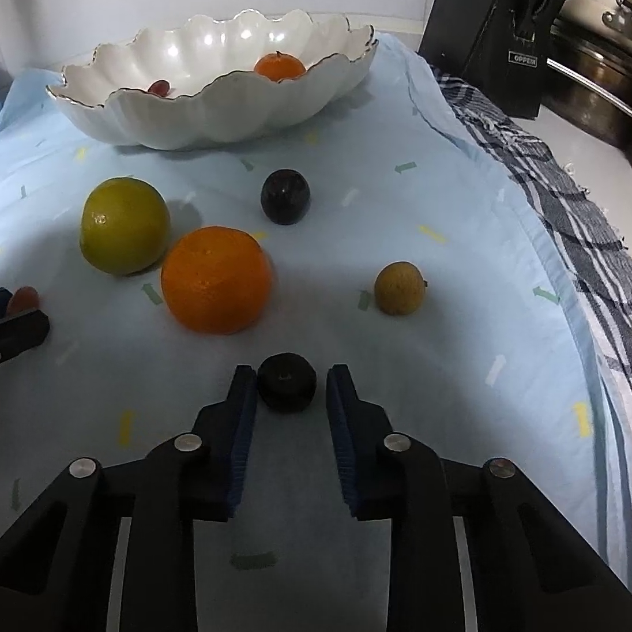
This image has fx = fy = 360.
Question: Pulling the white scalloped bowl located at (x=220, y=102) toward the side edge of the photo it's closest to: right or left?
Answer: left

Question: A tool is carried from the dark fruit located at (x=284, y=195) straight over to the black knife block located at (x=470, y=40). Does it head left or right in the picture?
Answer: right

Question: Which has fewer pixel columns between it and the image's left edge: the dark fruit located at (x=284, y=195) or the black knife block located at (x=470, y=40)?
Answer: the dark fruit

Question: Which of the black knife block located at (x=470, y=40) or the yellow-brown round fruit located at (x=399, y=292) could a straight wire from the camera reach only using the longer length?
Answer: the black knife block

